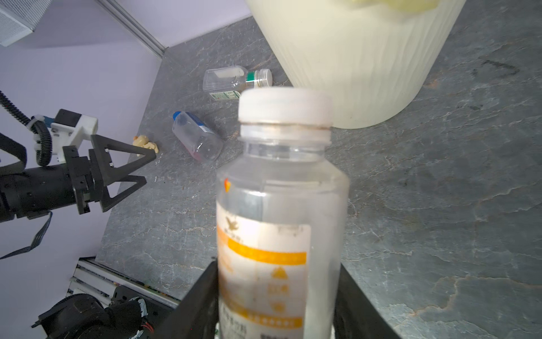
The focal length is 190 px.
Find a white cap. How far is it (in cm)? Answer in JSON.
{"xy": [281, 113], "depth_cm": 6.7}
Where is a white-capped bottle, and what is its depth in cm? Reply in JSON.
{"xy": [268, 290], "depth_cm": 6.4}
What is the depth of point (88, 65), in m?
0.573
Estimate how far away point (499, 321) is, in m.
0.211
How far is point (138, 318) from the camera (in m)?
0.381
